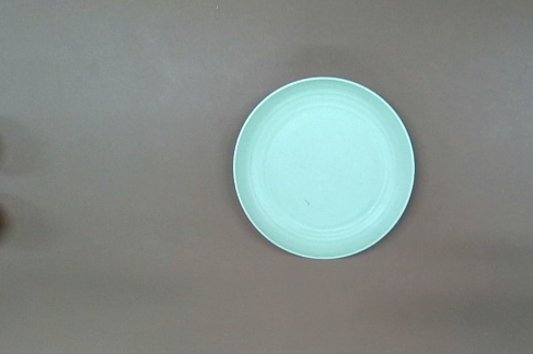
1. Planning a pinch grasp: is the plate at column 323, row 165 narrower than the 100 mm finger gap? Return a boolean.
False
